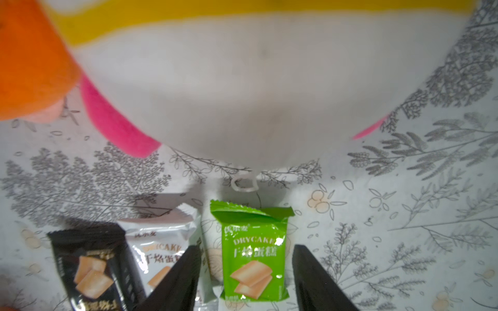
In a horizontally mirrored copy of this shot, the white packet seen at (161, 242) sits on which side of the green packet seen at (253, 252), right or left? right
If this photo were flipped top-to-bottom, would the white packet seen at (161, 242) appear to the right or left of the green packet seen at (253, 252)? left
